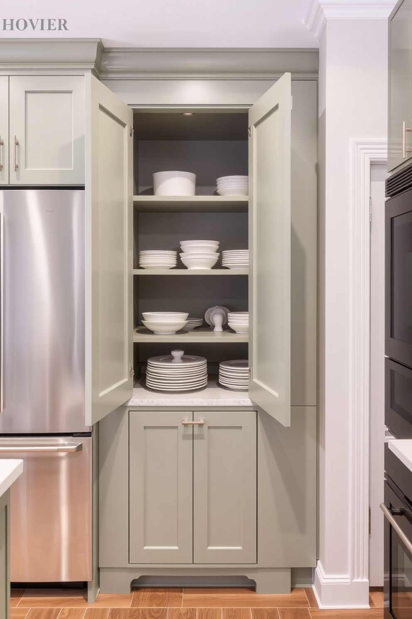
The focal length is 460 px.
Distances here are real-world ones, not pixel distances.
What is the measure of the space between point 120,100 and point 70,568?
6.79 ft

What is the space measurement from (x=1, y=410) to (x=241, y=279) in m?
1.42

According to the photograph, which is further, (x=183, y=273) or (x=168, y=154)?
(x=168, y=154)

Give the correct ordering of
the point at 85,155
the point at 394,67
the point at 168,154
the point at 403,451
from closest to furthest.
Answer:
the point at 403,451
the point at 394,67
the point at 85,155
the point at 168,154

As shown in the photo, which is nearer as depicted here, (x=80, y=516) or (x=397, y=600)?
(x=397, y=600)

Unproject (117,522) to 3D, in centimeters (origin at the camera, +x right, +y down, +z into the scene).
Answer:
(-41, 98, 213)

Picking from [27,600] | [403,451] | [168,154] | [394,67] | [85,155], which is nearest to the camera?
[403,451]

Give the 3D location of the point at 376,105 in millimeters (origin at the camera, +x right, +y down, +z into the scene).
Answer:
(733, -876, 1988)

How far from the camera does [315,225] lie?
2133 mm

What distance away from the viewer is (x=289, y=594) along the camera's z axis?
2152 mm

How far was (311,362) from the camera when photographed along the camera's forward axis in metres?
2.14

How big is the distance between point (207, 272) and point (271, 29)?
1.09 m

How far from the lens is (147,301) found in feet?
8.77

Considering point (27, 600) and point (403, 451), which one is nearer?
point (403, 451)

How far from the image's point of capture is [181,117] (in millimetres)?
2275

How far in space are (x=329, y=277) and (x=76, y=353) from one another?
1.16 m

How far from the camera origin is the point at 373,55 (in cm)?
198

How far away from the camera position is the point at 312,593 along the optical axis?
7.08ft

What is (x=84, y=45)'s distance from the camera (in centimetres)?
203

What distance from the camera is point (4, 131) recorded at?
202 cm

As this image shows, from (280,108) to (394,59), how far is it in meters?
0.44

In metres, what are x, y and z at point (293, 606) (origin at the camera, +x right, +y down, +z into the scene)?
(0.39, 1.33, 2.07)

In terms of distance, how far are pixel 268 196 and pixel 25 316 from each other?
1.15 m
